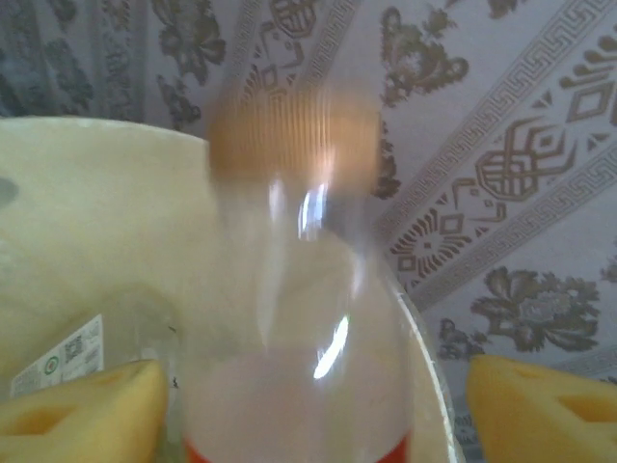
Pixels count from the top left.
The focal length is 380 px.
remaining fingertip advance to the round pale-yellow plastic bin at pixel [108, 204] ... 12.9cm
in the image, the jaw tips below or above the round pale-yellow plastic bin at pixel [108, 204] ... below
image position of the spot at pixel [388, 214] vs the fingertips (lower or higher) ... higher
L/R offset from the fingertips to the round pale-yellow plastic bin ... left by 11.5cm
